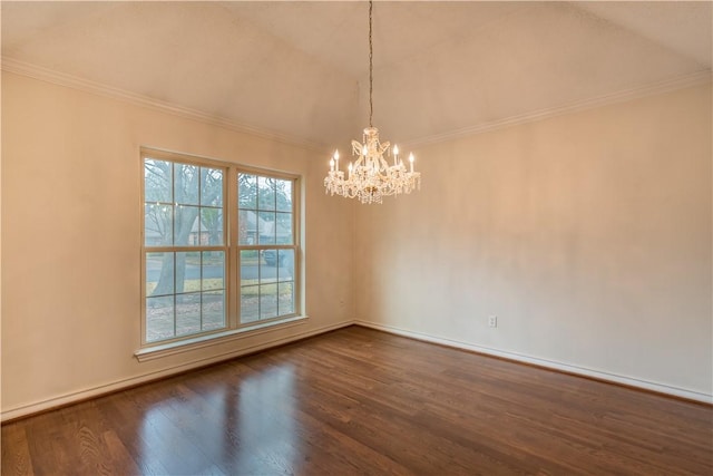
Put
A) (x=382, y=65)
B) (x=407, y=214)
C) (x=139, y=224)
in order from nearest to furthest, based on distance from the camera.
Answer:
(x=139, y=224)
(x=382, y=65)
(x=407, y=214)

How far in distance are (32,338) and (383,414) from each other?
2766 millimetres

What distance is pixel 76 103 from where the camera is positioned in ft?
9.15

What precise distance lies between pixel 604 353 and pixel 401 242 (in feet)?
8.36

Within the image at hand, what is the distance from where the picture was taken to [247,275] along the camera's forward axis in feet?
13.4

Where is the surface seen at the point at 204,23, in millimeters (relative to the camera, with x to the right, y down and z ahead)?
(-1265, -1780, 2805)

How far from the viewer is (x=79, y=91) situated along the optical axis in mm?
2799

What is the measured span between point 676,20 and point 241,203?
3.97 metres

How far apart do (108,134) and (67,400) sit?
88.2 inches

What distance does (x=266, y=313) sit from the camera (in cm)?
430

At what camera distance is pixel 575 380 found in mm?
3250

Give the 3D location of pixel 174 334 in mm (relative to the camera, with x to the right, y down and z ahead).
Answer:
(-1879, 1000, 3477)

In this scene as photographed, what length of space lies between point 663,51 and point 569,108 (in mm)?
762

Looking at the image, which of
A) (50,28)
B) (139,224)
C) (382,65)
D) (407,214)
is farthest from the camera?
(407,214)

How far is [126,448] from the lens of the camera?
2176 millimetres

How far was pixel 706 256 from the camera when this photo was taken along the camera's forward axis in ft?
9.10

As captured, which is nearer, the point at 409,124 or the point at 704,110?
the point at 704,110

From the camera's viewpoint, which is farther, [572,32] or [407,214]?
[407,214]

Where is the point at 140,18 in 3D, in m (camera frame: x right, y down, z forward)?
(-1.65, -1.67, 2.57)

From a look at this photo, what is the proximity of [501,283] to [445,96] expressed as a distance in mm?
2240

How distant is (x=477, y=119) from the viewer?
12.9 ft

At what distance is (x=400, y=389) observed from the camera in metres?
3.05

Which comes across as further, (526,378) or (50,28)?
(526,378)
